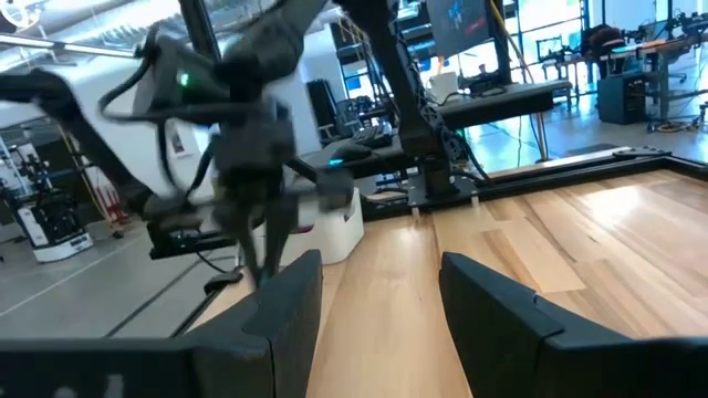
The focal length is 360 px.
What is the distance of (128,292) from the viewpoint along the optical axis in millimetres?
2796

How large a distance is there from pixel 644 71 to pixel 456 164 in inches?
171.26

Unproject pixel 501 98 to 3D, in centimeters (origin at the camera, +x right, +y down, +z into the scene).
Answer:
(40.1, -27.2, 94.6)

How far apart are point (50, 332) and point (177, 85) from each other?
306.6 cm

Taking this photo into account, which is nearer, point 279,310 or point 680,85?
point 279,310

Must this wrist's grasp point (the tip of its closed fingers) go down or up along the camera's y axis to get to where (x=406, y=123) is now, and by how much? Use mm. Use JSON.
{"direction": "up", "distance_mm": 154}

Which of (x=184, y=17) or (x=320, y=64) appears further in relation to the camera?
(x=320, y=64)

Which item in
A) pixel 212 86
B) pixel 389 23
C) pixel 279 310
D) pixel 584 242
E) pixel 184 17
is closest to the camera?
pixel 279 310

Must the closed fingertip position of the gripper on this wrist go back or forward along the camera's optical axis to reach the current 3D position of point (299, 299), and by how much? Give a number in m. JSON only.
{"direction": "back", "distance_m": 0.034}

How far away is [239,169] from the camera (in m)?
0.321

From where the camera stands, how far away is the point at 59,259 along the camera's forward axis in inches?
162.51

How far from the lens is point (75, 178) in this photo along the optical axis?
4126 millimetres

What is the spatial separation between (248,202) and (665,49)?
184.19 inches

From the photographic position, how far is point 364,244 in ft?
1.934

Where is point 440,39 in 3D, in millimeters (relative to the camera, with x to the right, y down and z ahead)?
(317, -570, 1253)

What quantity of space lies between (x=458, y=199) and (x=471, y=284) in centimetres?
58.8

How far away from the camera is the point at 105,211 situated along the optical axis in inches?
168.74

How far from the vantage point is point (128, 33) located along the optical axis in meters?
4.254

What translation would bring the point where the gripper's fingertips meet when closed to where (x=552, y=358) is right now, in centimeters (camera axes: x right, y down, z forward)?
(2.2, 0.7, -5.2)

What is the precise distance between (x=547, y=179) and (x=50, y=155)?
16.548 feet

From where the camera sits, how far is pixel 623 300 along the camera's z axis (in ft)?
1.079

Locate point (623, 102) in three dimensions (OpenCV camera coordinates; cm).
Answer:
(296.7, -107.7, 385.4)

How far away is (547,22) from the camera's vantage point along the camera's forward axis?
4.257 m

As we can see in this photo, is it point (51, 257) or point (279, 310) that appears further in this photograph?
point (51, 257)

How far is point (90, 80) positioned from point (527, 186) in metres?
5.539

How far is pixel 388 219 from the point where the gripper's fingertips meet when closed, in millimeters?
569

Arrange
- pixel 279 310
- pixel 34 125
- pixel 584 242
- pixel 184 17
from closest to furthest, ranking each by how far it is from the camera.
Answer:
pixel 279 310
pixel 584 242
pixel 184 17
pixel 34 125
